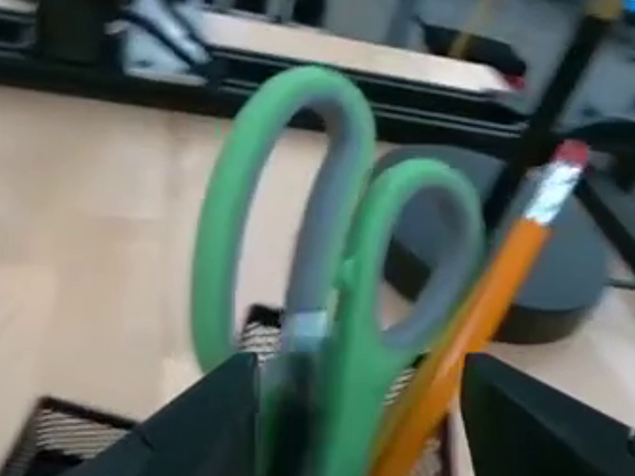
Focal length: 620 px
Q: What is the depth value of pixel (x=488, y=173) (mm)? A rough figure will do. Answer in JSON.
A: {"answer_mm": 401}
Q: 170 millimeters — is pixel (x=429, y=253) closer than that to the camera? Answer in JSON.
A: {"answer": false}
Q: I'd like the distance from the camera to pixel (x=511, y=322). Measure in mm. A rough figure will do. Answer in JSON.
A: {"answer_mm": 312}
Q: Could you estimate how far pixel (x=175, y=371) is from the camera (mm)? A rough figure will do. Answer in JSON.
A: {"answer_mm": 253}
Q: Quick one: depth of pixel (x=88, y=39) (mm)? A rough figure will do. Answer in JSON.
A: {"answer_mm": 378}
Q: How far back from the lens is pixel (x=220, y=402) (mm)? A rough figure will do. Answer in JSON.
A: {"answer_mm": 81}
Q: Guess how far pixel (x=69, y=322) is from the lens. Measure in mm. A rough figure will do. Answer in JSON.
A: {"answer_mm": 258}
